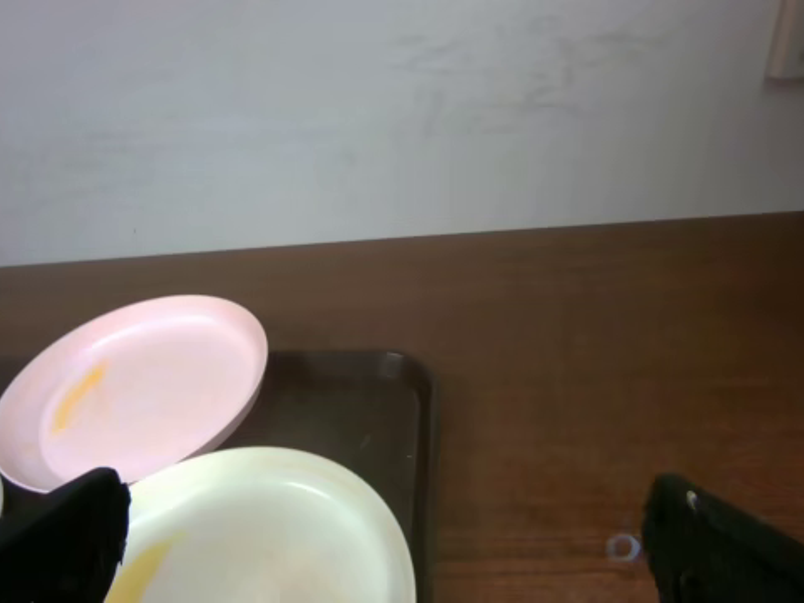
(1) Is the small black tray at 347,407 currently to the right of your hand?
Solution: nope
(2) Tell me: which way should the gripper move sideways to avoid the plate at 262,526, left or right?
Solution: right
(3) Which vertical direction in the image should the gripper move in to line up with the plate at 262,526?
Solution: down
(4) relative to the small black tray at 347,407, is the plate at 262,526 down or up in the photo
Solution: down
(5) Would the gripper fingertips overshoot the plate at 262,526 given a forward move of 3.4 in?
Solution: nope
